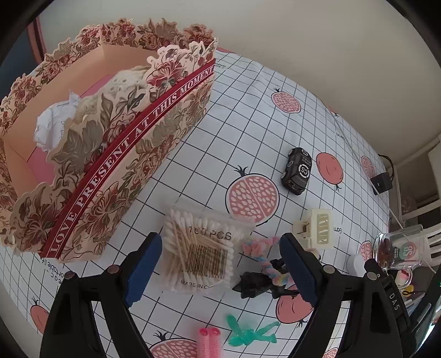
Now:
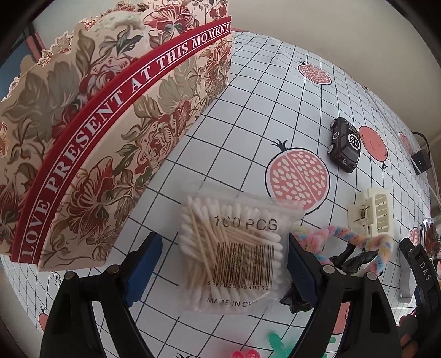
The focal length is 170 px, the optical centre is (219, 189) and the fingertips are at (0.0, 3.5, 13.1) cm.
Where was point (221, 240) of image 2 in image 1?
[193, 242]
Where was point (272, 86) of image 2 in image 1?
[243, 116]
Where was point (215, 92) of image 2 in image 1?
[194, 122]
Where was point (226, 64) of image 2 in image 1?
[206, 99]
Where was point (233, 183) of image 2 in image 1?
[200, 200]
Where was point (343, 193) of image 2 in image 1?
[290, 211]
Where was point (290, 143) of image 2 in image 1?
[249, 169]
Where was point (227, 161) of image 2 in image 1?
[197, 182]
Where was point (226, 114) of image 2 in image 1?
[201, 142]
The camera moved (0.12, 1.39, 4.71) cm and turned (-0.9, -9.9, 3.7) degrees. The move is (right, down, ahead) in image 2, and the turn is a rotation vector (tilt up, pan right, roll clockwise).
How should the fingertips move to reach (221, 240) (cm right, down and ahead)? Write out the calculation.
In image 1: (193, 242)
Lens distortion: small
Without the rotation = (193, 242) rotated by (0.9, 9.9, -3.7) degrees = (226, 239)
Parallax in x = 226 - 221 = 5 px, too small to triangulate
Depth ≈ 9.7 cm
Right of the camera = (x - centre x) × depth / focal length = (221 - 219) × 9.7 / 170 = 0.1 cm
Down from the camera = (y - centre y) × depth / focal length = (240 - 189) × 9.7 / 170 = 2.9 cm
Offset = (right, down, depth) - fingertips = (0.1, 2.9, 9.7) - (0.0, 3.5, 13.1) = (0.1, -0.6, -3.4) cm
If I closed now, would that point be between the fingertips? maybe
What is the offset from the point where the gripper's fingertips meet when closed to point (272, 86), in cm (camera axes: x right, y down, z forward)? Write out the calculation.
In image 1: (243, 116)
Lens distortion: too large to triangulate
Depth ≈ 17.9 cm
Right of the camera ≈ 6.7 cm
Down from the camera ≈ -13.1 cm
Offset = (right, down, depth) - fingertips = (6.7, -13.1, 17.9) - (0.0, 3.5, 13.1) = (6.7, -16.6, 4.8) cm
If I closed now, would that point be between the fingertips? no
